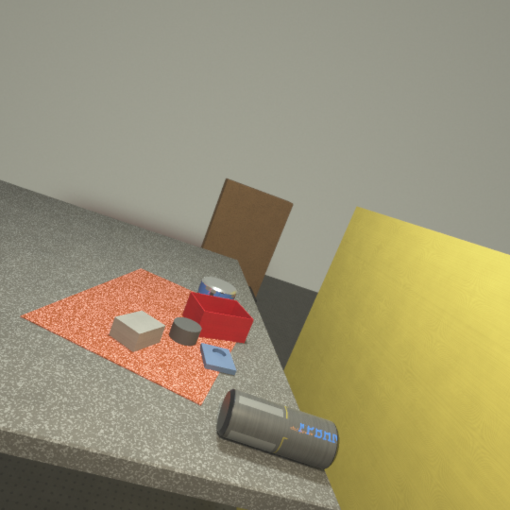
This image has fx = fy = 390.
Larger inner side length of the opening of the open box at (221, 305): 0.10 m
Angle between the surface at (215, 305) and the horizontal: 90°
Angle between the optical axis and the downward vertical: 79°
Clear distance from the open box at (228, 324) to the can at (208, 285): 0.08 m
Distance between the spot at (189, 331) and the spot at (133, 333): 0.10 m
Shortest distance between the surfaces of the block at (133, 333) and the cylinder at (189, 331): 0.03 m
